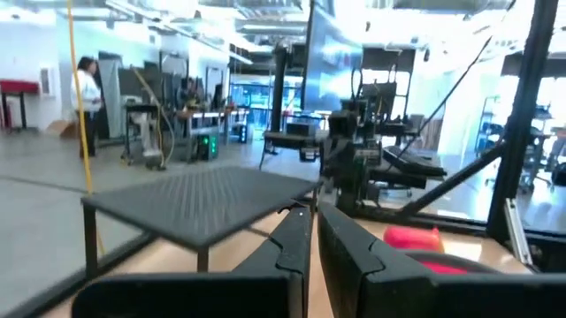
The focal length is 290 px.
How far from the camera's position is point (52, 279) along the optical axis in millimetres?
1716

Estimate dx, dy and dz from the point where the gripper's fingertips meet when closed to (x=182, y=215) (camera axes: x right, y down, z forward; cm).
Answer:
(-13.3, 4.6, 23.4)

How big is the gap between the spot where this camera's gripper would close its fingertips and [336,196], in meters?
0.738

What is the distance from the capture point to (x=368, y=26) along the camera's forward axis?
4.783 m

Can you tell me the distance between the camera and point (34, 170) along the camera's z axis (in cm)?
359.8

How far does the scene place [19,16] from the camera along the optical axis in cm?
480.0

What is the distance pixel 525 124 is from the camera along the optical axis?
2.045ft

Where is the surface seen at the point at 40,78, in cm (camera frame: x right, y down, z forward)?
(-434.7, -149.1, 502.8)

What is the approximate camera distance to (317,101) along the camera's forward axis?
1249 mm

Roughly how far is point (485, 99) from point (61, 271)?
5239 mm

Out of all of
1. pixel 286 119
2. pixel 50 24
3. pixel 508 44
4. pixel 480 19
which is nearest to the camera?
pixel 286 119

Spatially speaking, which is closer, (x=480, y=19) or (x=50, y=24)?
(x=480, y=19)

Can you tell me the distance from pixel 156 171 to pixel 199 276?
14.513 feet

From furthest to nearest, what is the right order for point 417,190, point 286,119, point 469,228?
point 286,119, point 417,190, point 469,228

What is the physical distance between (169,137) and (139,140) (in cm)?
44.0

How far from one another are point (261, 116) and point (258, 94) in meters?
0.378

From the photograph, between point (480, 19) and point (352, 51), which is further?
point (480, 19)

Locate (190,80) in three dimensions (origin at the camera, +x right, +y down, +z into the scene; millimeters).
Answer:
(-1567, -1348, 4730)

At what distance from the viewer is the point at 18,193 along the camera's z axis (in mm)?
2927

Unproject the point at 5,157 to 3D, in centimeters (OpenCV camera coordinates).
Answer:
(-400.6, -6.3, 406.7)

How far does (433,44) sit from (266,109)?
9.772 feet

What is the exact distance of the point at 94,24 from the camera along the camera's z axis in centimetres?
480.3

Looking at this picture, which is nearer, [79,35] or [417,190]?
[417,190]

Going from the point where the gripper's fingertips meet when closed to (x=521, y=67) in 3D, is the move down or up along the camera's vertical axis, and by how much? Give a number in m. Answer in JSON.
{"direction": "up", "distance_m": 0.227}

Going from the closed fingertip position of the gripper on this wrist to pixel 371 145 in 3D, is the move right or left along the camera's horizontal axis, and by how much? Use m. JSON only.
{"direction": "right", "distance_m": 0.183}

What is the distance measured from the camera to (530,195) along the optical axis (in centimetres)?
388.7

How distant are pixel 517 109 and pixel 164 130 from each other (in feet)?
15.024
